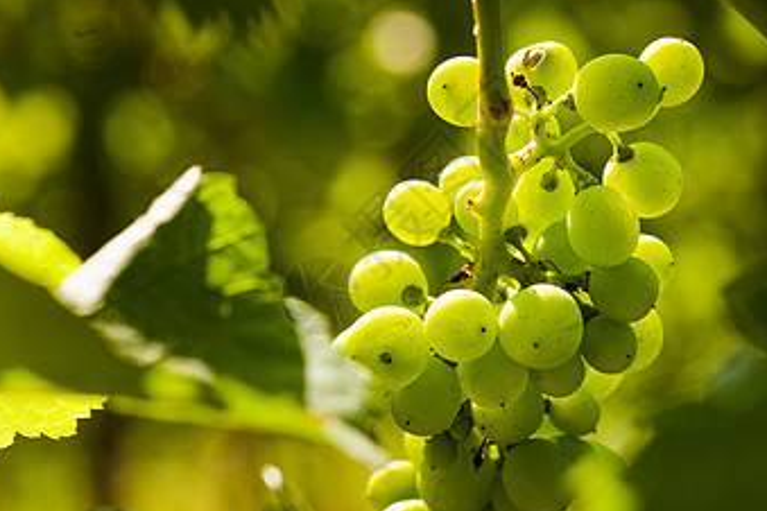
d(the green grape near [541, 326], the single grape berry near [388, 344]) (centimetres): 2.9
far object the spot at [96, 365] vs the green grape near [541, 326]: green grape near [541, 326]
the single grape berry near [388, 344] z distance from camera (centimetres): 31.8
